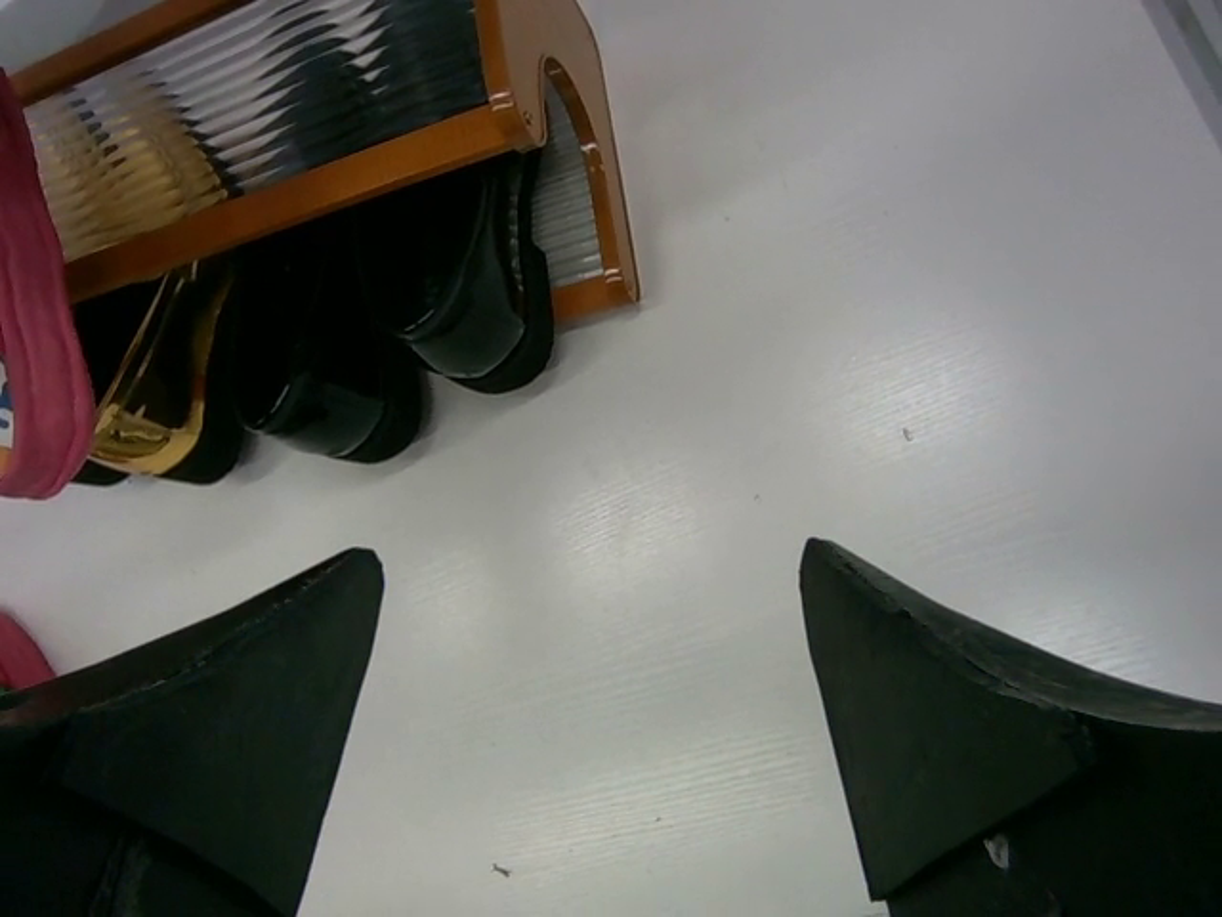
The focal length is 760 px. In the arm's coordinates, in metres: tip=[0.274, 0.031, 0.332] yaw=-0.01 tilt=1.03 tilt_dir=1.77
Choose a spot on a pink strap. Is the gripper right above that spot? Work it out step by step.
Pink strap: at (41, 348)
Where the gripper would land: (785, 557)
Offset right in the picture: about -0.321 m
Offset up in the picture: about 0.103 m
Picture right, in the arm's axes = (cos(yaw), sin(yaw)) = (cos(-0.01), sin(-0.01)) = (1.000, -0.010)
Picture up, in the arm's axes = (-sin(yaw), cos(yaw)) = (0.010, 1.000)
Move = offset right * picture right + offset up * picture up = -0.321 * (1.000, -0.010) + 0.103 * (0.010, 1.000) = (-0.320, 0.106) m
New position = tip + move = (0.274, 0.031) + (-0.320, 0.106) = (-0.046, 0.137) m
Length of the move = sqrt((-0.320)^2 + 0.106^2) = 0.337 m
Lined up (within 0.02 m)? 0.337 >= 0.02, so no
